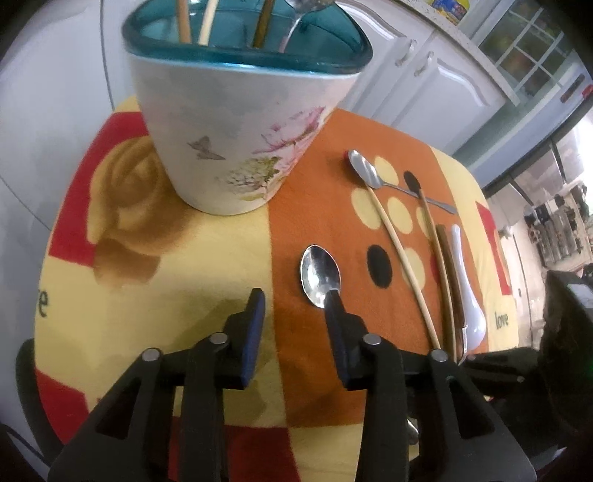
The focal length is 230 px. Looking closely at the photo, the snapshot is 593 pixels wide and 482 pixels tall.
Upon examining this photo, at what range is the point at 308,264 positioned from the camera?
15.5cm

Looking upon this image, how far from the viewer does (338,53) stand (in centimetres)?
9.2

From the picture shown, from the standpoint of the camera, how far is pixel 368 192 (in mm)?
205

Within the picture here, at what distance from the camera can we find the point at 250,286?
5.49 inches

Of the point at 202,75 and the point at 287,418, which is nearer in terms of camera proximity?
the point at 202,75

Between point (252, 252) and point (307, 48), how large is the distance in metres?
0.140

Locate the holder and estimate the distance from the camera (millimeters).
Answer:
(237, 141), 82 millimeters

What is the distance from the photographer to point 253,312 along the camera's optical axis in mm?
96

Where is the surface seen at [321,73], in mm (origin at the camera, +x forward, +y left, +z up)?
(61, -9, 56)

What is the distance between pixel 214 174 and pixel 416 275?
7.13 inches

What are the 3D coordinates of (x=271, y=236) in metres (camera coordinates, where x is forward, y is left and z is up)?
(0.157, 0.015, 0.004)

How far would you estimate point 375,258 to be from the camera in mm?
176

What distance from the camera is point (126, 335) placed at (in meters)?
0.102

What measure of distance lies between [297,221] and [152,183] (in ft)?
0.379

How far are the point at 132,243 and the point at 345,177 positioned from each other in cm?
18.5

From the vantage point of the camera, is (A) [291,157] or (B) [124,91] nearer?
(A) [291,157]

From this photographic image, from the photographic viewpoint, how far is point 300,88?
0.209ft

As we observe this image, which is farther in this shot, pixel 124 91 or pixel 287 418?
pixel 124 91
